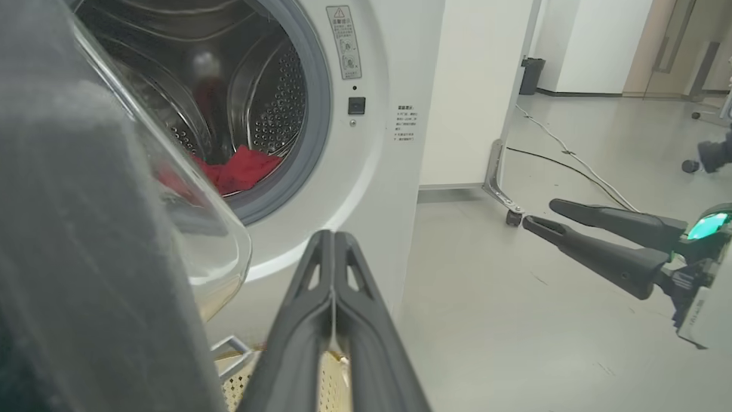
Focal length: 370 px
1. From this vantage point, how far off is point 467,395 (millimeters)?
approx. 624 millimeters
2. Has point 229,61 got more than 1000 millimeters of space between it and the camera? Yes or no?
no
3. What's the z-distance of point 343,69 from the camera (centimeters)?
approx. 40.9 centimeters
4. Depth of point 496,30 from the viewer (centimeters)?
approx. 100.3 centimeters
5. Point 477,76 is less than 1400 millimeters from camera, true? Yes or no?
yes
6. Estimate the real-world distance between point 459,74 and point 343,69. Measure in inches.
approx. 28.5 inches
